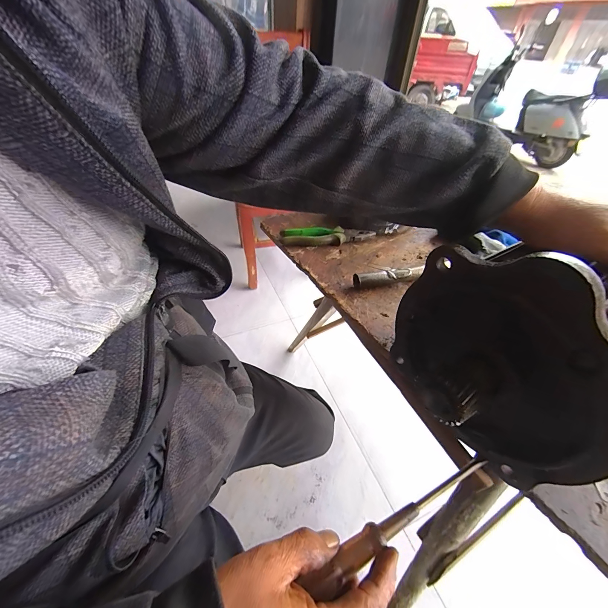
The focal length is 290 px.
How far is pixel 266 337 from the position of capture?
1208mm

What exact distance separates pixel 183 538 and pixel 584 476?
1.322 feet

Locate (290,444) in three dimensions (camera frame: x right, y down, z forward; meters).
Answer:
(-0.027, 0.270, 0.559)

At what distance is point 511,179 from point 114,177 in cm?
29.4

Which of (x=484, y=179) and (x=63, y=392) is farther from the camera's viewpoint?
(x=484, y=179)

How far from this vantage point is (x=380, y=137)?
0.255m

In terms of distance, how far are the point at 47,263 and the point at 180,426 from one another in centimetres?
17.3

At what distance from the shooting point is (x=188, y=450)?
0.269 meters

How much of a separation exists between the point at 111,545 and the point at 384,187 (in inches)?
14.26

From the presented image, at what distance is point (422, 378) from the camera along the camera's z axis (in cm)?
26.2

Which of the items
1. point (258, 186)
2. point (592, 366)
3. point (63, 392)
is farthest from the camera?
point (258, 186)

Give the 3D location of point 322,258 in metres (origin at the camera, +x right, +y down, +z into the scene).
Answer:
(0.036, -0.090, 0.569)

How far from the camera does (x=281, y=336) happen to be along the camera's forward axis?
47.64 inches

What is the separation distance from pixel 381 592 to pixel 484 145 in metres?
0.349

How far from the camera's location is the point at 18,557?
0.604 feet

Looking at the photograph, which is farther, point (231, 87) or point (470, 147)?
point (470, 147)

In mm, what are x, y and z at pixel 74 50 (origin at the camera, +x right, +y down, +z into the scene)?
(-121, -133, 153)

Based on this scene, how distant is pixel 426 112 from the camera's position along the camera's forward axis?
0.262m

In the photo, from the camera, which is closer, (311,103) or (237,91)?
(237,91)

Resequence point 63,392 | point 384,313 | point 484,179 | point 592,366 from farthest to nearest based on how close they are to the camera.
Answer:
point 384,313, point 484,179, point 592,366, point 63,392

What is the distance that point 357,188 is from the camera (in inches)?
11.09

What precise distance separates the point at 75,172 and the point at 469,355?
1.092ft

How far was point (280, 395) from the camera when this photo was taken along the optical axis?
556 mm
